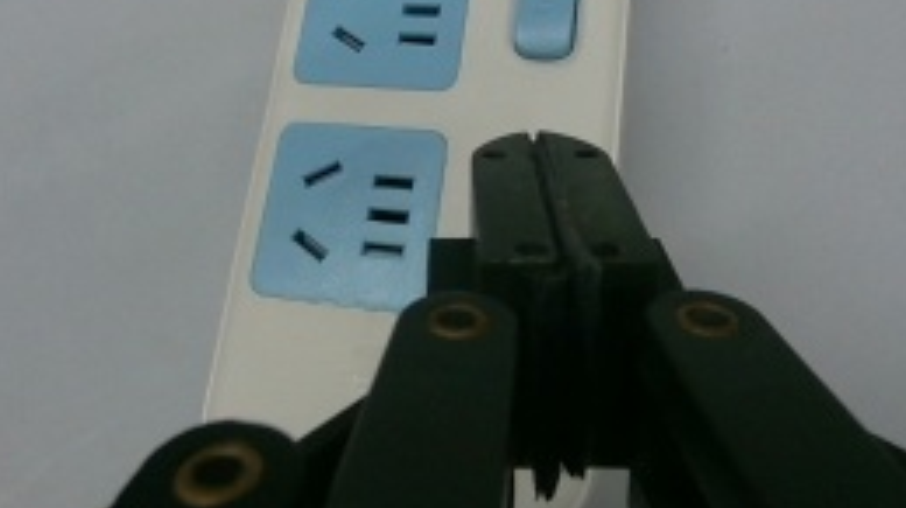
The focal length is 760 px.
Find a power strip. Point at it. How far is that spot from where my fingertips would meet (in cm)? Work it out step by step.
Where the fingertips would meet: at (537, 194), depth ≈ 11.4 cm
Power strip: at (453, 33), depth ≈ 14.8 cm
Ahead = object depth - fingertip depth = 14.8 - 11.4 = 3.4 cm
Right of the fingertips ≈ -1.3 cm
Down from the fingertips ≈ -2.9 cm
Straight-line distance = √(ahead² + right² + down²) = √(3.4² + (-1.3)² + (-2.9)²) = 4.7 cm
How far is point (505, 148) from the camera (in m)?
0.11
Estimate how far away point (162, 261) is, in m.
0.18
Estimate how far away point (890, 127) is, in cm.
15.7
